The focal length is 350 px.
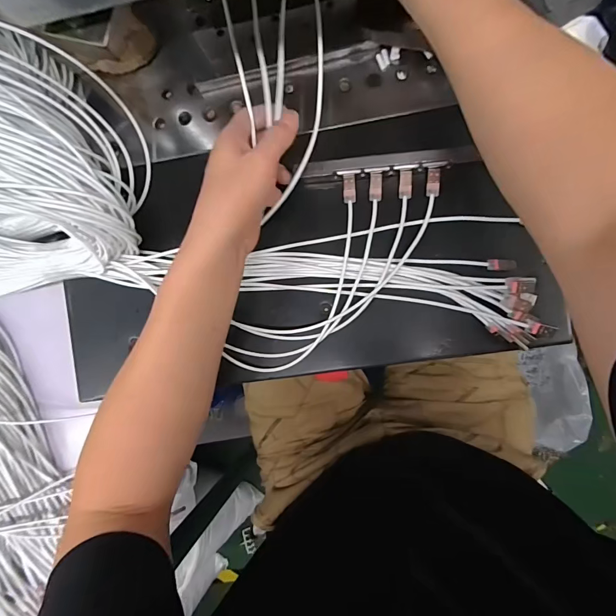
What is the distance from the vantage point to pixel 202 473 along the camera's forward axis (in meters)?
0.939

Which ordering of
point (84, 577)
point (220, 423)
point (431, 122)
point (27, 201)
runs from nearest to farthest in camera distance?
1. point (84, 577)
2. point (27, 201)
3. point (431, 122)
4. point (220, 423)

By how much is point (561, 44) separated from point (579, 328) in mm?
178

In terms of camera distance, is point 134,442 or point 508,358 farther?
point 508,358

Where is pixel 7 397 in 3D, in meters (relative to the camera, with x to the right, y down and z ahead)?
(-0.365, 0.111, 0.447)

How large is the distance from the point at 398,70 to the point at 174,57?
0.280 meters

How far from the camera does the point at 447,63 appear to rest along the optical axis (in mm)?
280

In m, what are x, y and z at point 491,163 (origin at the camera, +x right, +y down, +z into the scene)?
(0.147, -0.114, 0.276)

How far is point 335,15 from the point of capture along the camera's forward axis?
1.150 ft

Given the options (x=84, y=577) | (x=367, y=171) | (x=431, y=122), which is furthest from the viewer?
(x=431, y=122)

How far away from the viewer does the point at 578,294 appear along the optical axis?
0.219 m

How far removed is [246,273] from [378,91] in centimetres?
23.8

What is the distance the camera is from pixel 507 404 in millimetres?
488

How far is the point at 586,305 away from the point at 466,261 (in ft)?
0.477

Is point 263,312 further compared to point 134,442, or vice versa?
point 263,312

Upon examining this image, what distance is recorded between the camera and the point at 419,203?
13.96 inches

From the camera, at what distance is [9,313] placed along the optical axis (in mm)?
486

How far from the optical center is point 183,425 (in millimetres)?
304

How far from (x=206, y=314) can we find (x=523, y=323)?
0.983ft

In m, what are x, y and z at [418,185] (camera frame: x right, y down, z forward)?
(0.113, -0.123, 0.356)

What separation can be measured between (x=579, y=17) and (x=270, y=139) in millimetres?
311

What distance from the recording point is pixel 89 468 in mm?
279

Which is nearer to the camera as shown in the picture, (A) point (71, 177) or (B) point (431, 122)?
(A) point (71, 177)
